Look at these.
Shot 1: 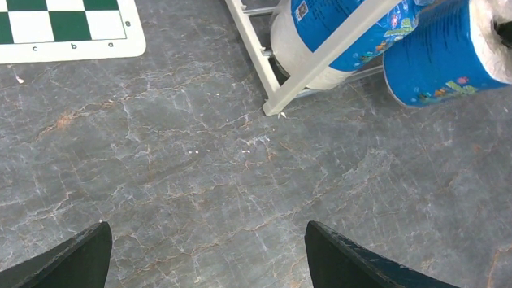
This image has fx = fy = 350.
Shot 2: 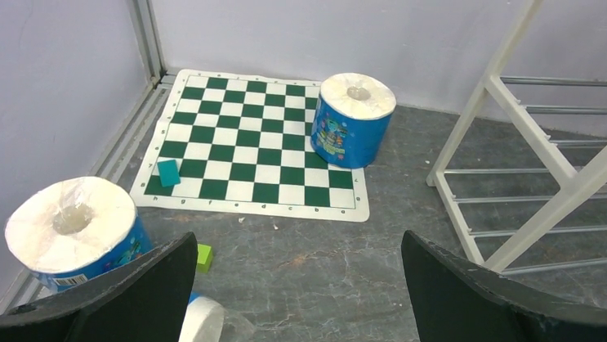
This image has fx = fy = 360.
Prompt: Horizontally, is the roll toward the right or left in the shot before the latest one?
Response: right

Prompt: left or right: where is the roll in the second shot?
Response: left

